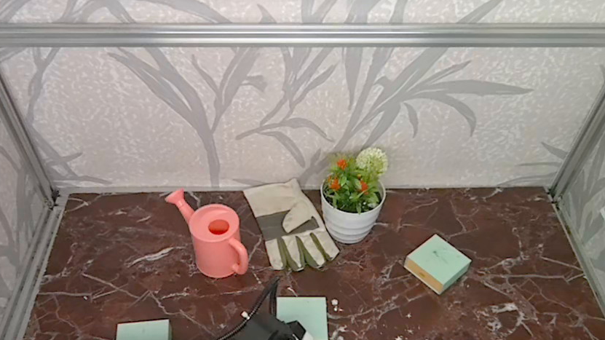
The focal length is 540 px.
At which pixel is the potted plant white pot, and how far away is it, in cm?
(353, 191), 102.3 cm
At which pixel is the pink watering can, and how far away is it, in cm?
(219, 252), 102.3 cm
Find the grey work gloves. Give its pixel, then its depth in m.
(295, 239), 1.129 m
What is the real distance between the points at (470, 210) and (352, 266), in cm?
32.3
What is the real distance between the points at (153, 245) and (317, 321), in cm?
39.8
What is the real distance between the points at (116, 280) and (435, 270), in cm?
63.7
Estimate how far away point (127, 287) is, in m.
1.071
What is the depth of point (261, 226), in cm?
115.8
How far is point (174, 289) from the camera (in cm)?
106.4
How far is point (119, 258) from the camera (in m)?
1.119
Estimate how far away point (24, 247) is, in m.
1.181
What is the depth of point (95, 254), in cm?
112.3
